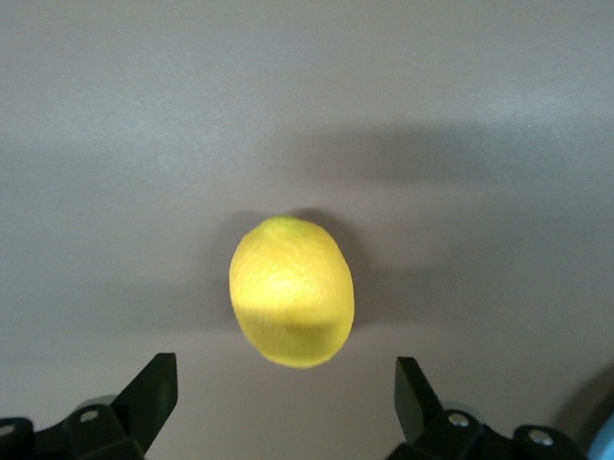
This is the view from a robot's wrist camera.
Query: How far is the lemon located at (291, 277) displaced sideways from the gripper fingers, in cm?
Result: 0.2 right
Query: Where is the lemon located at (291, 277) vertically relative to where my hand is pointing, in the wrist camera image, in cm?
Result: 4.2 up
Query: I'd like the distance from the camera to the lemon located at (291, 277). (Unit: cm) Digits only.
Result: 16.9
